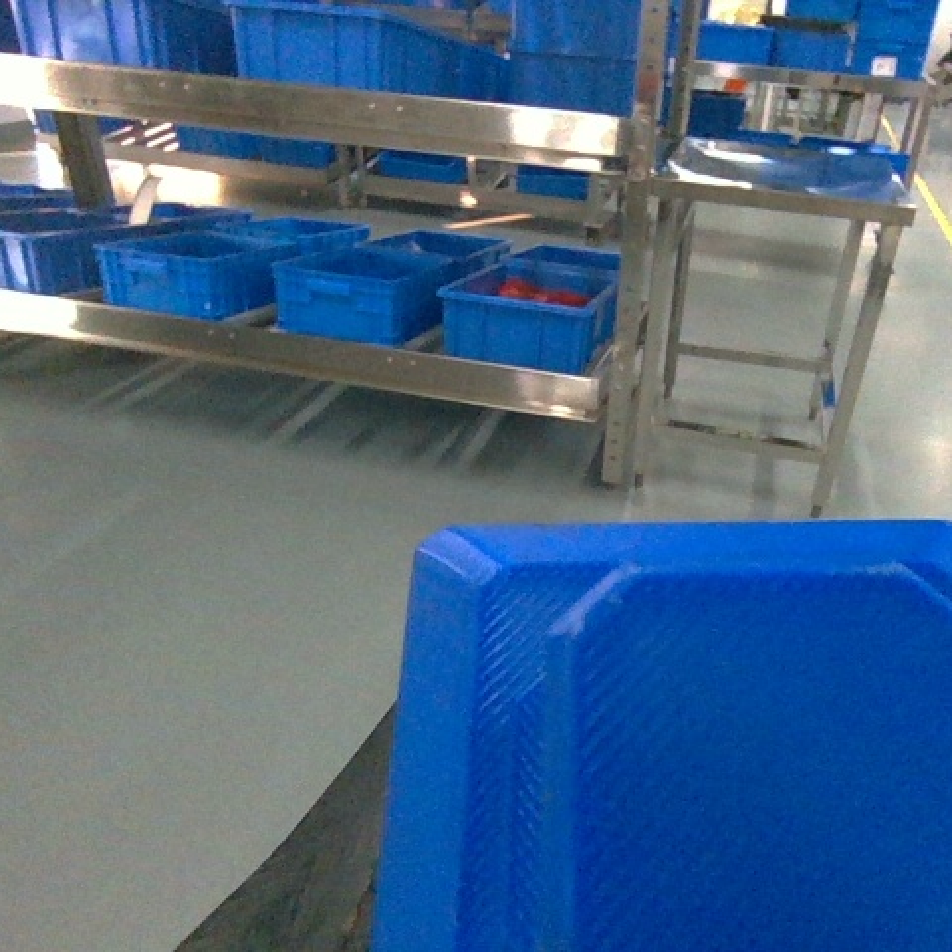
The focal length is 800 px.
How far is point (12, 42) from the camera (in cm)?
175.0
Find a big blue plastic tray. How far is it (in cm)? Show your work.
Location: (492, 328)
Edges: (444, 300), (606, 325)
Size in the image = sqrt((606 - 444)^2 + (325 - 300)^2) = 164 px
Real size: about 38.2 cm
Depth = focal length * real size / size in the image = 800 * 38.2 / 164 = 186.3 cm
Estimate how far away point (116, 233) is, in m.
2.090
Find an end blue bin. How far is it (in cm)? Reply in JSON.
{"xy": [207, 276], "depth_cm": 188.1}
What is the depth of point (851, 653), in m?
0.064
